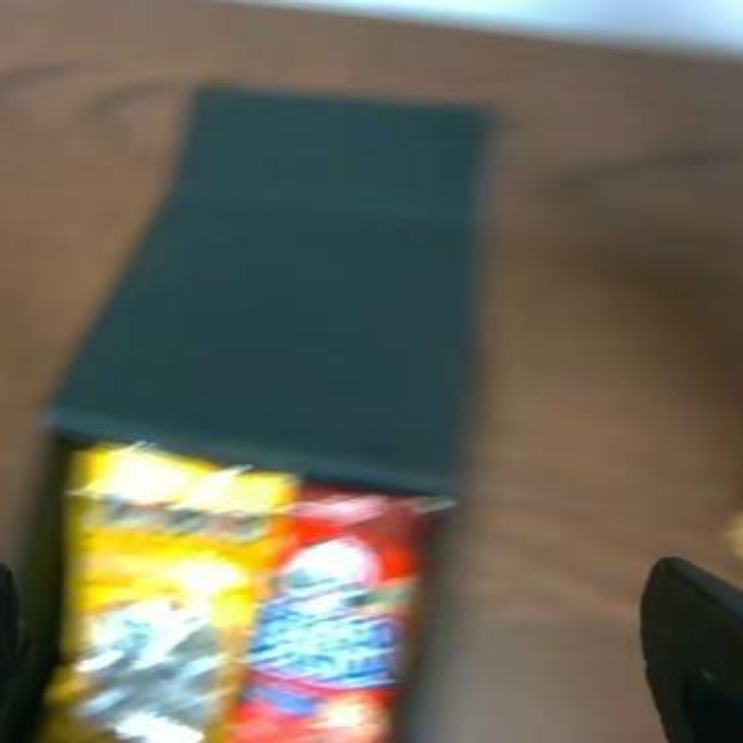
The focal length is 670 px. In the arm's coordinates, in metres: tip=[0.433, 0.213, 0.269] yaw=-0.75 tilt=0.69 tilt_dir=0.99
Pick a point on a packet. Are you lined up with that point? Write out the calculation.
Packet: at (335, 618)
Going straight down, the gripper lands at: (388, 563)
Gap right in the picture ≈ -0.023 m
Gap up in the picture ≈ -0.023 m
Picture right, in the arm's axes = (cos(yaw), sin(yaw)) = (cos(-0.75), sin(-0.75)) = (0.732, -0.682)
Picture up, in the arm's axes = (-sin(yaw), cos(yaw)) = (0.682, 0.732)
Move = gap right × picture right + gap up × picture up = -0.023 × (0.732, -0.682) + (-0.023) × (0.682, 0.732) = (-0.033, -0.001) m
Target = tip + move = (0.433, 0.213) + (-0.033, -0.001) = (0.400, 0.212) m
Length of the move = √((-0.033)² + (-0.001)²) = 0.033 m
Lined up (within 0.02 m)? 0.033 ≥ 0.02, so no
